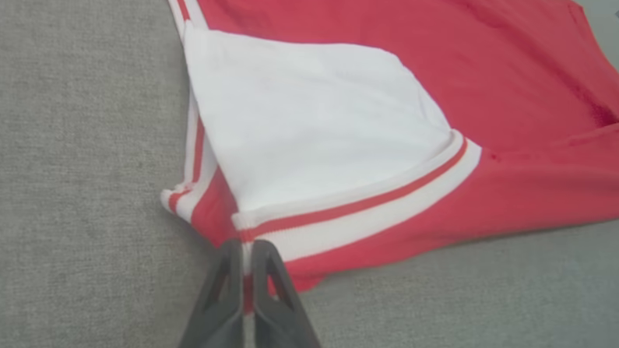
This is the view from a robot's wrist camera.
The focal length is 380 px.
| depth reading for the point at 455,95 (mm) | 256 |
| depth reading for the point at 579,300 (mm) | 238 |
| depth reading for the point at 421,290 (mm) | 183 |
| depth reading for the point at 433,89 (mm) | 248 |
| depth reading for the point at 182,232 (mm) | 139 |
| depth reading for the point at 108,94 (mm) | 151 |
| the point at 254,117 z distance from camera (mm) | 165 |
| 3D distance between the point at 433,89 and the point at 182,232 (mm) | 178 |
